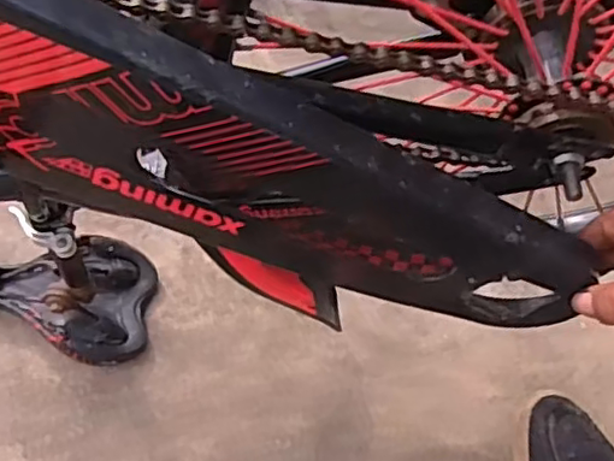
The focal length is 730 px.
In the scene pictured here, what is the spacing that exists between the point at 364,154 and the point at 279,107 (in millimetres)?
51

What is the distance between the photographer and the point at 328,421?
77.5cm

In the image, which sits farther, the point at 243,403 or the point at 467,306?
the point at 243,403

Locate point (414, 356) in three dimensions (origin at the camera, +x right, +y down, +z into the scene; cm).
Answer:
(11.7, 14.0, 82.2)

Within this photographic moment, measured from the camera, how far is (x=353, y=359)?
0.81m

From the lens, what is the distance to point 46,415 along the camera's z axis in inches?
29.23

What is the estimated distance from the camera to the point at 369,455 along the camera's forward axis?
30.24 inches

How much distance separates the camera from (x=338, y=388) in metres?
0.79

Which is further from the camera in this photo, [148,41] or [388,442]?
[388,442]

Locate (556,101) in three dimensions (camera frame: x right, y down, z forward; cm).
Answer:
(13.8, -7.2, 42.6)

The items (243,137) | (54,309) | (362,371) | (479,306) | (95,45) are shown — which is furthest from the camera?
(362,371)

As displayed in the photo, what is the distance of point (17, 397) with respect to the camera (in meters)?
0.74

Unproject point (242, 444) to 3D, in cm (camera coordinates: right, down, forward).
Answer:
(-6.8, 22.5, 75.7)

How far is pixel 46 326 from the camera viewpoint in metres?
0.73

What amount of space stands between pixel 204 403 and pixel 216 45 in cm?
47.3

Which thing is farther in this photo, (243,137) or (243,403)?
(243,403)

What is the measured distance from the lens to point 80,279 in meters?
0.70

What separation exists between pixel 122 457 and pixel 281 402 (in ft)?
0.58

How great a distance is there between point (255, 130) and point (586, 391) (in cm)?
61.4

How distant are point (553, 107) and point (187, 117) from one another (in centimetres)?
21.2

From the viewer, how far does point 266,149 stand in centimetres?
36.8

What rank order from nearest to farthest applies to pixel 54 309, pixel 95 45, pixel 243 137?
pixel 95 45 < pixel 243 137 < pixel 54 309

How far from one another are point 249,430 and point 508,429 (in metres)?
0.28
